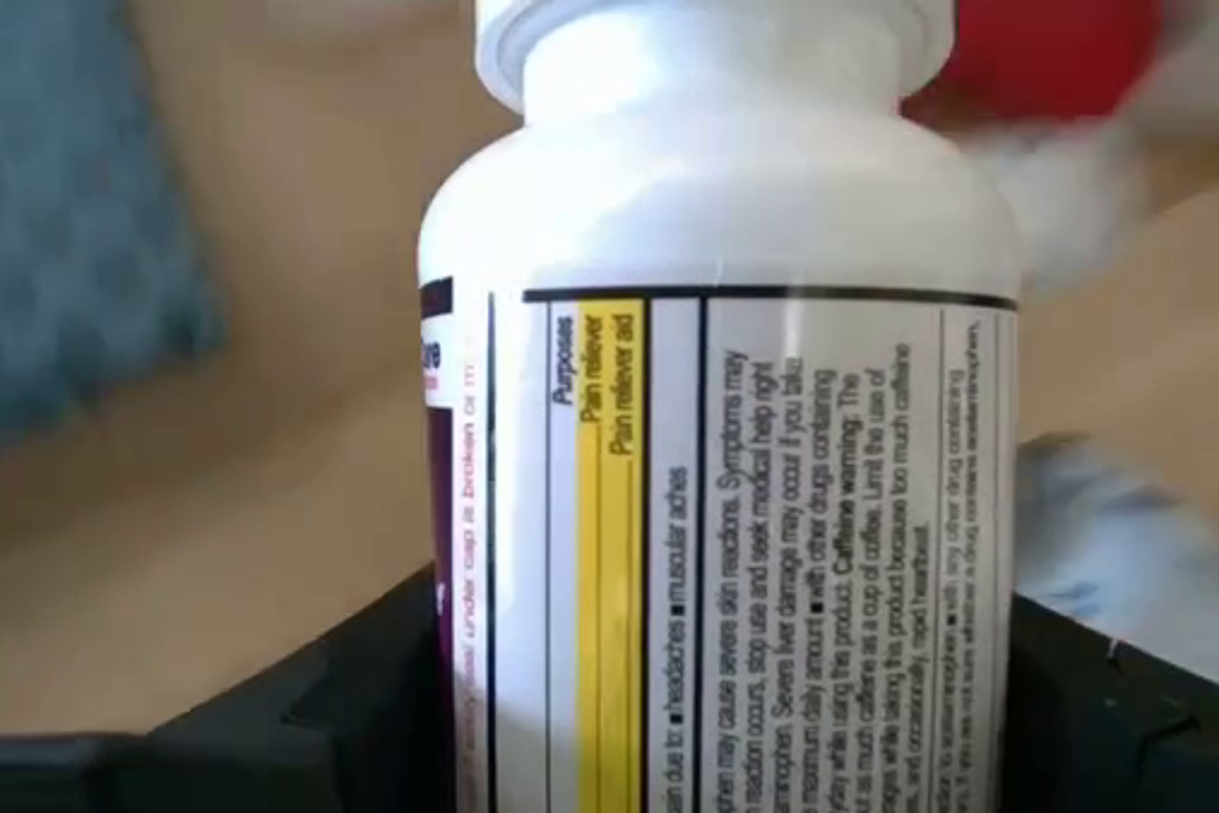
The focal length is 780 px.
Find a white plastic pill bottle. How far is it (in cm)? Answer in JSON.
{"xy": [722, 253], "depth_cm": 6.5}
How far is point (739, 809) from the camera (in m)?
0.067
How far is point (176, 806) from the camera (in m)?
0.040
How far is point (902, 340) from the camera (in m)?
0.067
